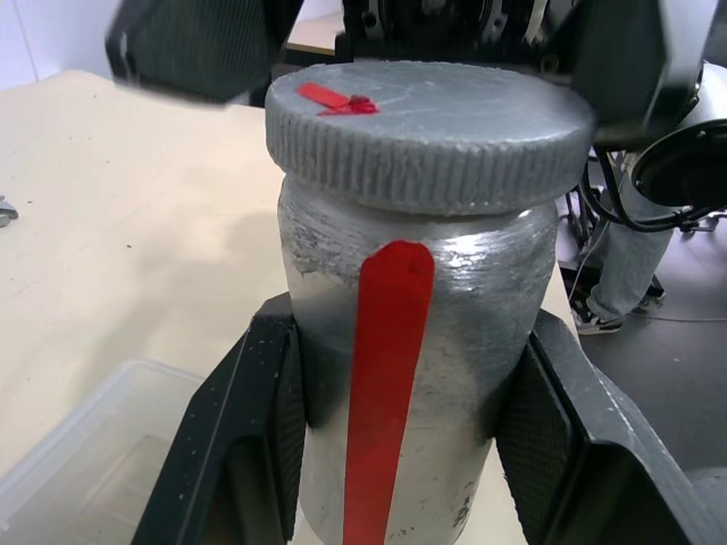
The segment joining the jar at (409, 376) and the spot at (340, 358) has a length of 0.4 in.
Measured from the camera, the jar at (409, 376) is 2.5 in away.
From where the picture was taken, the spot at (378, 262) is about 2.3 in away.
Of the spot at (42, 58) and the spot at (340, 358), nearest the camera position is the spot at (340, 358).
